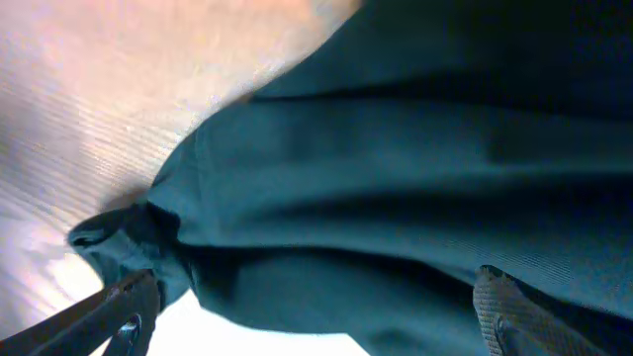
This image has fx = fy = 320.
1. How far should the fingers shift up or down, in the wrist frame, to be in line with the dark fabric at column 397, row 169 in centimeters?
1.3cm up
2. Is the dark fabric at column 397, row 169 right of the gripper or left of it?
right
3. What distance is the dark fabric at column 397, row 169 from the camera at in centimeters?
14.8cm
